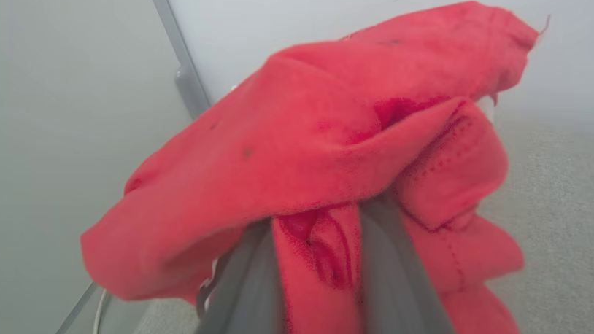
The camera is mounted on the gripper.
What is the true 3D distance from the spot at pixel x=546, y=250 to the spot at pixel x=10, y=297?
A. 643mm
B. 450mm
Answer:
A. 643mm
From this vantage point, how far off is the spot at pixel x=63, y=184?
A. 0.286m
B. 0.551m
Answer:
B. 0.551m
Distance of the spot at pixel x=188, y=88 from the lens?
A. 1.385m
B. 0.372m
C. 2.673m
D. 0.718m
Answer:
D. 0.718m
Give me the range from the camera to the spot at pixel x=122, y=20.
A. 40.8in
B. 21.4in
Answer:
B. 21.4in
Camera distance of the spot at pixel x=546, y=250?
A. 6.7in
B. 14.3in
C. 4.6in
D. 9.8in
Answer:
D. 9.8in
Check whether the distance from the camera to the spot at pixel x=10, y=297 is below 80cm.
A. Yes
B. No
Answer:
A. Yes
